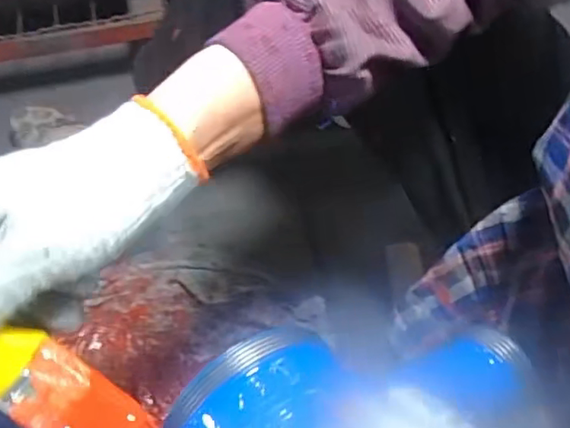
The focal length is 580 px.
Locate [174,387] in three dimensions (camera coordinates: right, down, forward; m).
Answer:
(-0.120, 0.186, 0.624)

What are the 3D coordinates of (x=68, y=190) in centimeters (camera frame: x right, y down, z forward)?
(-9.0, -1.0, 23.5)

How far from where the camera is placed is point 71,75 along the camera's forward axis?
0.770 m

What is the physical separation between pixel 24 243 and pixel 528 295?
276mm

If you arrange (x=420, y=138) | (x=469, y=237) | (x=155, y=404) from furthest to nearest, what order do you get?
(x=155, y=404), (x=420, y=138), (x=469, y=237)

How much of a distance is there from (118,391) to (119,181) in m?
0.090

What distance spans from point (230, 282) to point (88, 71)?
1.159ft

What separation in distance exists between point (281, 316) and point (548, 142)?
44.5 cm

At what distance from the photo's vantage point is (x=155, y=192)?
0.244 metres

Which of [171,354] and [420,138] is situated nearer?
[420,138]

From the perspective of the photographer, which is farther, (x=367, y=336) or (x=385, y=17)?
(x=367, y=336)

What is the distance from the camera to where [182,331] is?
643 millimetres

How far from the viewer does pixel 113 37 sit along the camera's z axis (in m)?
0.672

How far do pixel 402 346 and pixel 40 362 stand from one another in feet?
0.904

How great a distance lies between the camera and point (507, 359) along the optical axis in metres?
0.252

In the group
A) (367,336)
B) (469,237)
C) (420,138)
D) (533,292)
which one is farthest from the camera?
(367,336)

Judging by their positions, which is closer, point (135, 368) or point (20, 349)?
point (20, 349)

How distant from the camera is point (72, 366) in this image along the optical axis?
0.788 ft

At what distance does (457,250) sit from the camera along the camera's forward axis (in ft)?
1.311

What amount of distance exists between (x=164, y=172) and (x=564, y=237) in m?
0.180

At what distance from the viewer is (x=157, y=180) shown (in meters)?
0.246

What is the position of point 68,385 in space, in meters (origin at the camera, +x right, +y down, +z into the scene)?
(-0.090, 0.071, 0.238)

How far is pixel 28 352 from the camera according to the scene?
234mm
